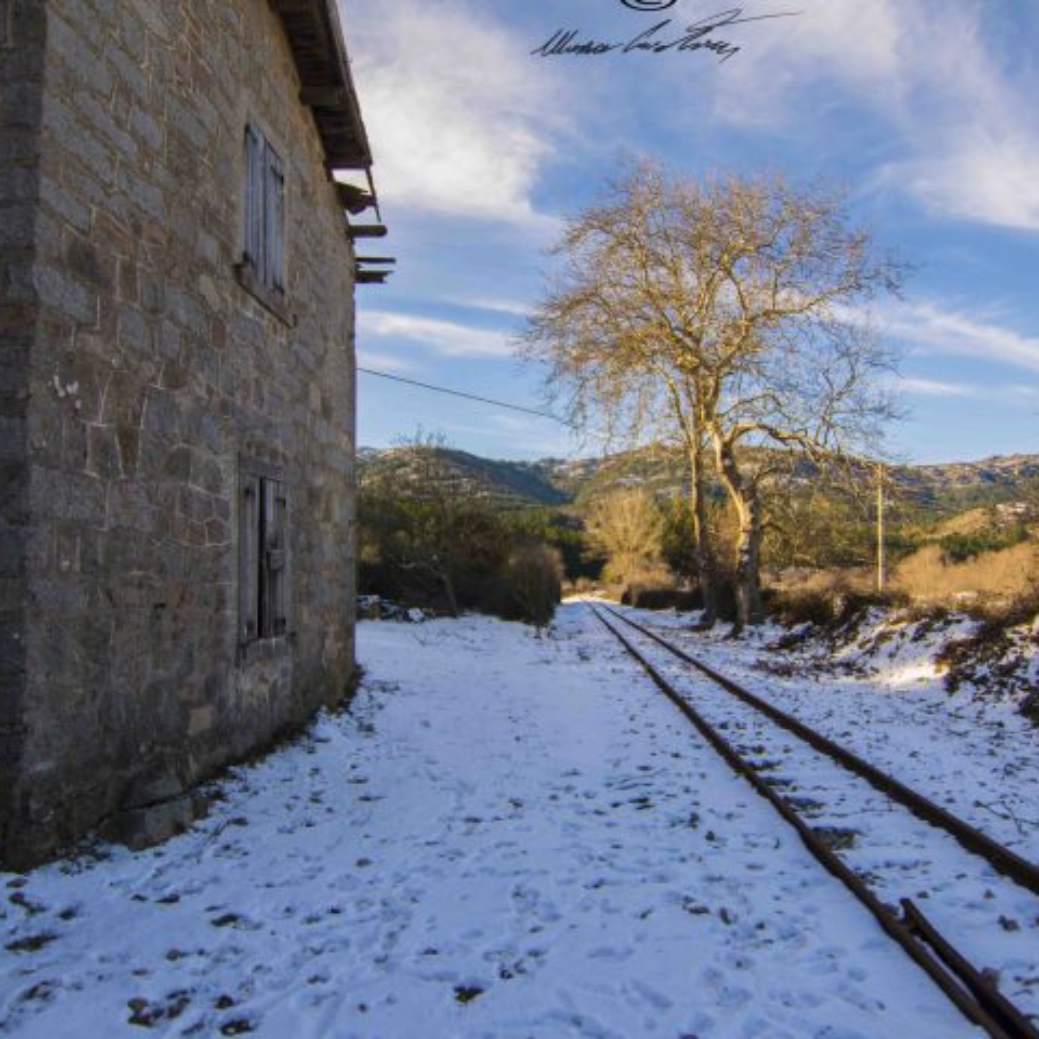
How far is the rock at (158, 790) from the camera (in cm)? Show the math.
Endpoints: (125, 801), (184, 788)
Physical span ≈ 36.2 cm
Apparent span = √((184 − 125)² + (801 − 788)²) = 60 px
Focal length ≈ 940 px
Distance from the camera = focal length × physical span ÷ apparent span = 940 × 36.2 ÷ 60 = 567.1 cm
